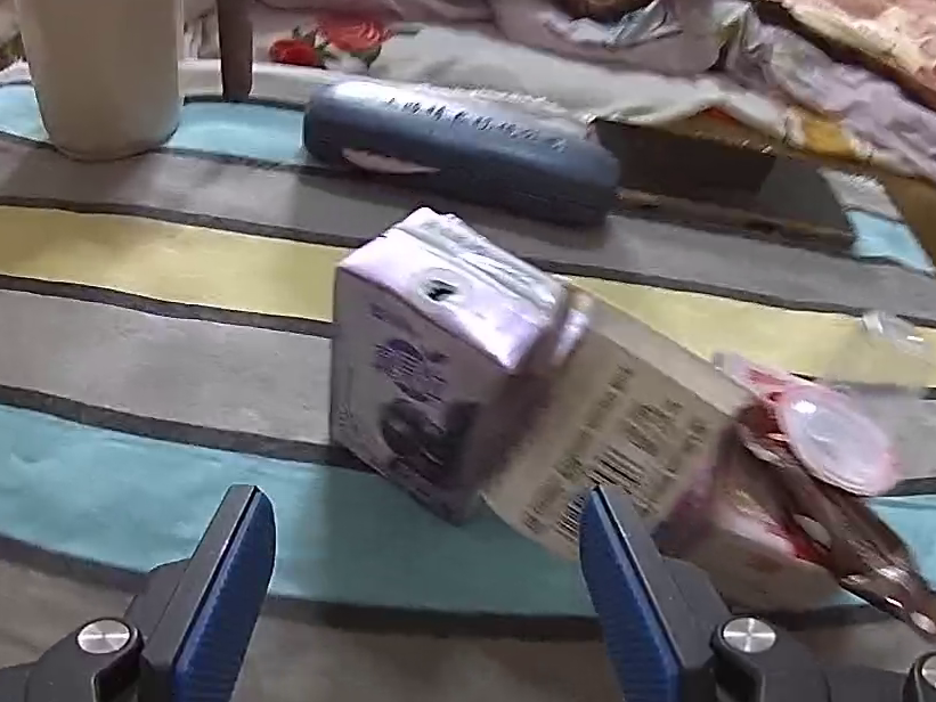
Prompt: If you counted objects on each side of the photo's vertical midline, which side's count, left or right, would leave out the beige jug?
Response: right

Prompt: Turning the photo upside down by flipping it top to bottom, on which side would the beige jug appear, left or right?
Response: left

